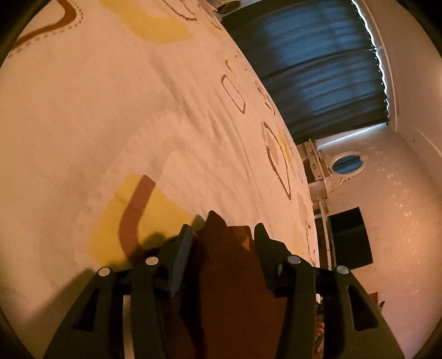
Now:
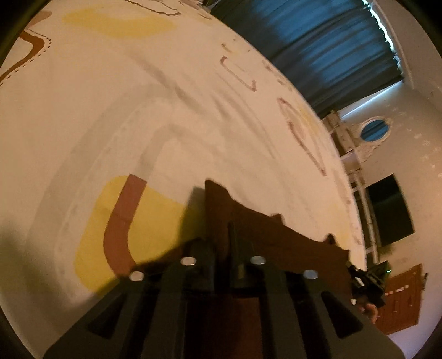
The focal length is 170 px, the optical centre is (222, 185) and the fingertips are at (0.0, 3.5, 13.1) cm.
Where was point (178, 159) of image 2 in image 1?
[179, 168]
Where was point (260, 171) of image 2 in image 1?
[237, 187]
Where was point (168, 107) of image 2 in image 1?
[176, 120]
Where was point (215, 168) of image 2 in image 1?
[204, 180]
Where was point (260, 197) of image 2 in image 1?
[234, 210]
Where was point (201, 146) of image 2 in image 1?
[197, 160]
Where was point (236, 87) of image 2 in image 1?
[229, 108]
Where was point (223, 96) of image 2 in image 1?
[218, 115]
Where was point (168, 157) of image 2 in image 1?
[173, 166]
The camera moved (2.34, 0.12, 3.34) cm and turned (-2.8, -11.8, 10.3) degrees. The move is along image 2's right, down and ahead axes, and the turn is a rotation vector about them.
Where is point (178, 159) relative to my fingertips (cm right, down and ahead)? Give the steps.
Same point in image 1: (179, 168)
Lens distortion: small
Without the rotation = (179, 168) rotated by (2.8, 11.8, -10.3) degrees = (212, 165)
Parallax in x = 212 - 178 = 34 px
Pixels from centre = 212 - 222 = -10 px
Depth = (focal length * move right - pixels from centre * move ahead) / parallax = (170 * 2.34 - (-10) * 3.34) / 34 = (397.8 - (-33.4)) / 34 = 431.2 / 34 = 12.7 cm
Right of the camera = (x - centre x) * depth / focal length = (178 - 222) * 12.7 / 170 = -3.3 cm
Down from the camera = (y - centre y) * depth / focal length = (159 - 185) * 12.7 / 170 = -1.9 cm
From the fingertips = (right, down, depth) - fingertips = (-3.3, -1.9, 12.7) - (0.0, 3.5, 13.1) = (-3.3, -5.4, -0.4) cm
Would the fingertips close on that exact spot? no
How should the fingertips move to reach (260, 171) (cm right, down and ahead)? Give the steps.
Same point in image 1: (237, 187)
Lens distortion: too large to triangulate
Depth ~ 19.9 cm
Right of the camera ~ 4.6 cm
Down from the camera ~ -1.6 cm
From the fingertips = (right, down, depth) - fingertips = (4.6, -1.6, 19.9) - (0.0, 3.5, 13.1) = (4.6, -5.1, 6.8) cm
Would the fingertips close on that exact spot? no
